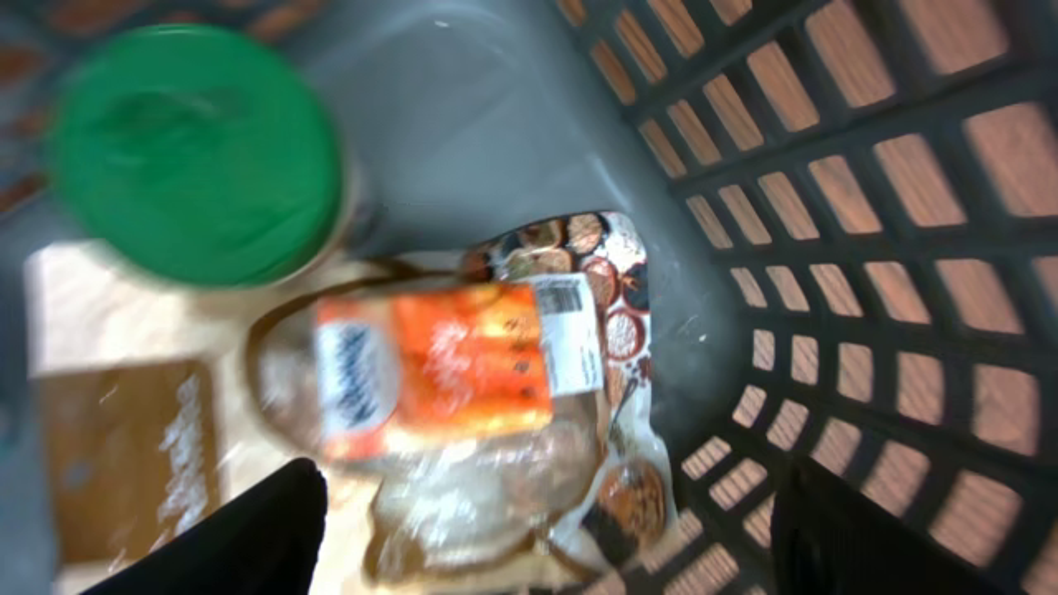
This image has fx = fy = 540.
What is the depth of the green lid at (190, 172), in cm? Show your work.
Actual span ≈ 6.2 cm
Edge pixels: (130, 259), (272, 54)
Apparent span = √((272 - 130)² + (259 - 54)²) = 249 px
Depth = focal length · actual span / apparent span = 540 · 6.2 / 249 = 13.4 cm
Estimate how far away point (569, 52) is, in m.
0.221
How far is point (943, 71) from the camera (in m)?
0.112
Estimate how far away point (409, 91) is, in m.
0.222
